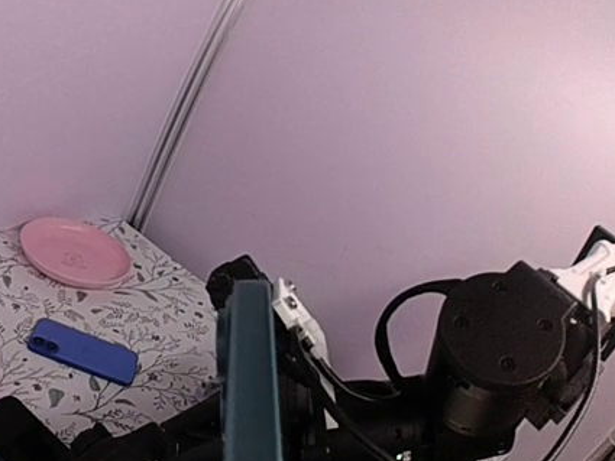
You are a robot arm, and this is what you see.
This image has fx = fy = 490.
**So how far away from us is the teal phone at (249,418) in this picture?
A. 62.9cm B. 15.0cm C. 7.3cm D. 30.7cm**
C

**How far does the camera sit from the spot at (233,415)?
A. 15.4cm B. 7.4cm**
B

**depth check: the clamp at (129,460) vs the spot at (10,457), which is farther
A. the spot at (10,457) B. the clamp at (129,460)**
A

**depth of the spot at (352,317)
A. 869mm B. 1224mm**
A

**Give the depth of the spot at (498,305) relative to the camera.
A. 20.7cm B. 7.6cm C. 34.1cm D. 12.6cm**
A

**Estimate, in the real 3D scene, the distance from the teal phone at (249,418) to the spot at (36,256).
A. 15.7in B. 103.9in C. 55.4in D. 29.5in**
D

